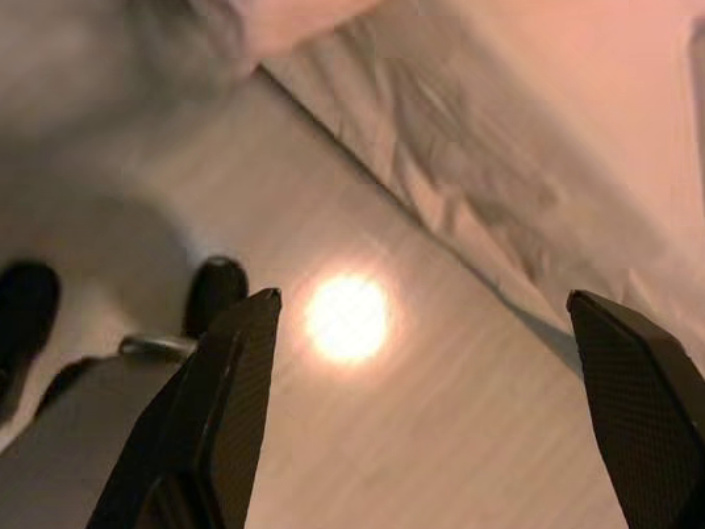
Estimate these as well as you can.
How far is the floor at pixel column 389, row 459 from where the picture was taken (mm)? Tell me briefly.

Around 755 mm.

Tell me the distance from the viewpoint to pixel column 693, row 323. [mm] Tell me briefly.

I'd estimate 329 mm.

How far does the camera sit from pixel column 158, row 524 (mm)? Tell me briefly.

66 mm, roughly.

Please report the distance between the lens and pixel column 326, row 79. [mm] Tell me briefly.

About 403 mm.

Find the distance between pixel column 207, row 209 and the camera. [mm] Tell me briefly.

The camera is 649 mm from pixel column 207, row 209.

